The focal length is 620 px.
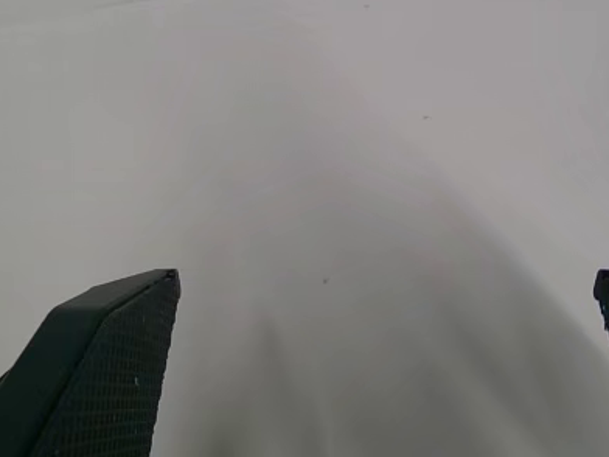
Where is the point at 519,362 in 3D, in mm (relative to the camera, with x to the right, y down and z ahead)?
(50, 32, 140)

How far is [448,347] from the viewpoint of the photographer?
5.72 inches

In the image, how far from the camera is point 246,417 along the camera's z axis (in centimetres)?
14.0

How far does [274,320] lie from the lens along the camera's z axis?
0.15 metres

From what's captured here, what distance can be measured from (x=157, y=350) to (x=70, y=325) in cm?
2.1

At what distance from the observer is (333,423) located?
0.450 feet

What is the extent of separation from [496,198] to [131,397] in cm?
12.4

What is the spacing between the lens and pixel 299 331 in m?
0.15

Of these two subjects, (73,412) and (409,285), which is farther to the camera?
(409,285)

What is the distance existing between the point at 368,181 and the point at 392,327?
4.8 cm

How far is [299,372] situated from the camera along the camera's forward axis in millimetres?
146

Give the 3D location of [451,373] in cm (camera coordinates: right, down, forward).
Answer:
(3.4, 3.4, 14.1)

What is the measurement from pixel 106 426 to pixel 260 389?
0.07m

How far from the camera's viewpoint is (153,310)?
92 mm

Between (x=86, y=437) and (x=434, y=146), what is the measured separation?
143 mm

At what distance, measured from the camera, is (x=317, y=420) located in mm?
138

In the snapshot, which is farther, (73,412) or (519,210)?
(519,210)

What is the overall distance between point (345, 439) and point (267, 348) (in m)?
0.03

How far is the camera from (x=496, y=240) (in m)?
0.16

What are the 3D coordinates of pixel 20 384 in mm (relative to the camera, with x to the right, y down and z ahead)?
(-30, 17, 66)
